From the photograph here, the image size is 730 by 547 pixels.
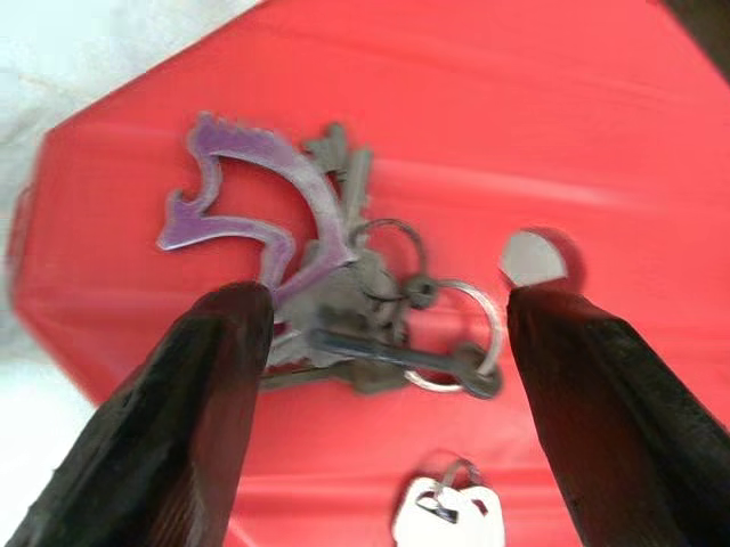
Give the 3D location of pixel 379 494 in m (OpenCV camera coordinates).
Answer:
(0.005, 0.061, 0.123)

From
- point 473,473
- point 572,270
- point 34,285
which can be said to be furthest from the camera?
point 572,270

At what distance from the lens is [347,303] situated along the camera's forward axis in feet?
0.39

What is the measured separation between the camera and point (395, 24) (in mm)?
149

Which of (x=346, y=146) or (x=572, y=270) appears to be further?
(x=572, y=270)

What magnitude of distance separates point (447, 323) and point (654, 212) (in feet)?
0.30

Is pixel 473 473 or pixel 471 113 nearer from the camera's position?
pixel 473 473

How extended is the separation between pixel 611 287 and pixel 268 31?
0.14 metres

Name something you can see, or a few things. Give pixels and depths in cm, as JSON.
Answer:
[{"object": "purple charm", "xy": [252, 199], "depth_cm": 12.6}, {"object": "little white tag", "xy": [445, 514], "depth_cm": 12.2}, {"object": "keys", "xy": [343, 309], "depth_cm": 11.8}]

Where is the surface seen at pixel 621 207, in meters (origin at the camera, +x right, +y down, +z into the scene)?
(0.092, -0.022, 0.159)

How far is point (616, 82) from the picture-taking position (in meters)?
0.17

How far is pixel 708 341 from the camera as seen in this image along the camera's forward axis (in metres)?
0.16

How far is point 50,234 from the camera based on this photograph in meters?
0.11

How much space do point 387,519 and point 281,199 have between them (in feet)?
0.30

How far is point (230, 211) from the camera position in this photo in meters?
0.12

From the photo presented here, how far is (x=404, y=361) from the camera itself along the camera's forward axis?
0.12 meters

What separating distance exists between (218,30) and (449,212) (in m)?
0.09

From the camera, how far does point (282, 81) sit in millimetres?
135
